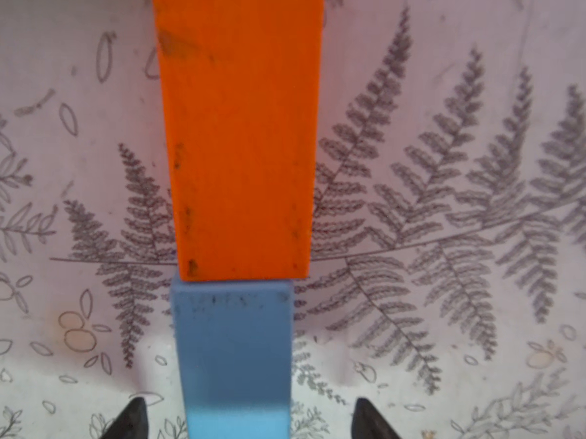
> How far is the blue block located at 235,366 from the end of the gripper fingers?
roughly 2.5 centimetres
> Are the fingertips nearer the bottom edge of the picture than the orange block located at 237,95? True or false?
true
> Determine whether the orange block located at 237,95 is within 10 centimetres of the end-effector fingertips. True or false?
true
